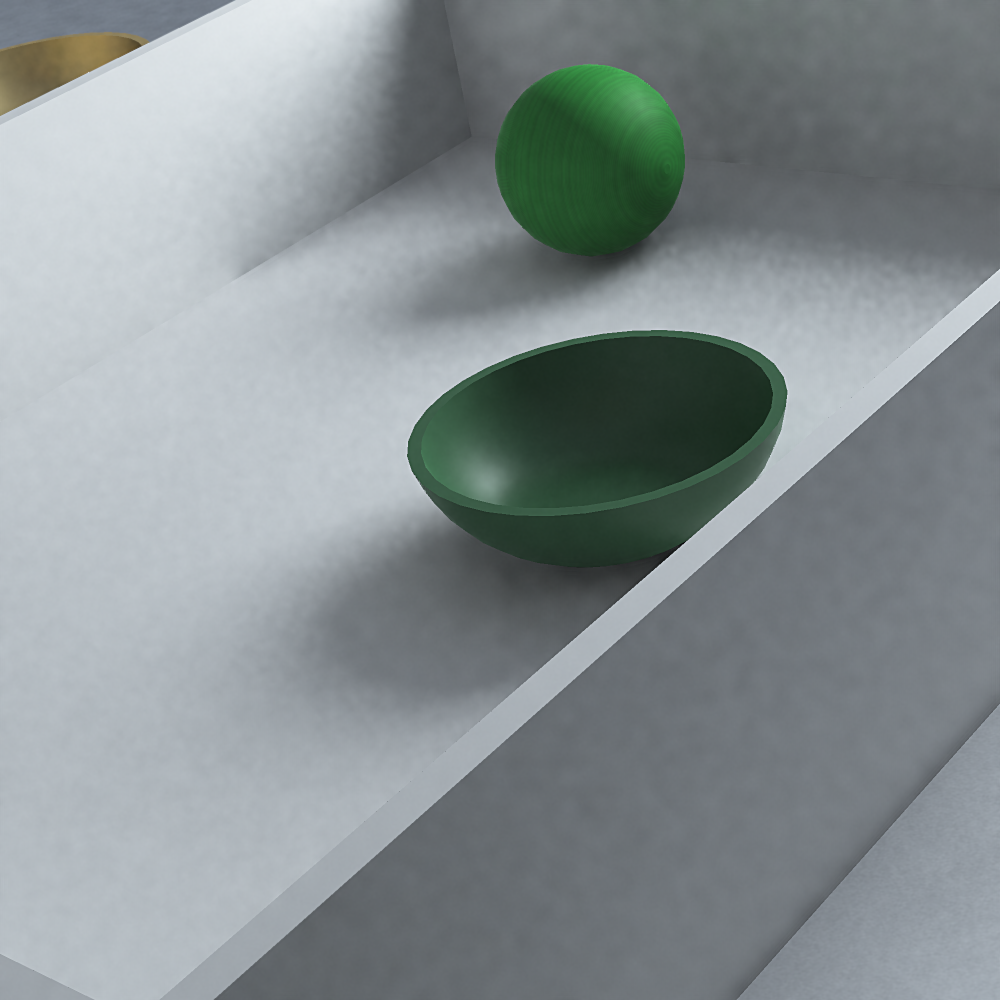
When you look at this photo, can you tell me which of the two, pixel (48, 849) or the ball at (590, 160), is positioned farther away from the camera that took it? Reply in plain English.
Probably the ball at (590, 160).
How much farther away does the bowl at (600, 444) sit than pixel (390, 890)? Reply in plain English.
22 centimeters more distance.
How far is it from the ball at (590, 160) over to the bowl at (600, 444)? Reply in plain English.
roughly 11 centimeters
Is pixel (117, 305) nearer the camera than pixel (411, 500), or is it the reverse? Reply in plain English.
pixel (411, 500)
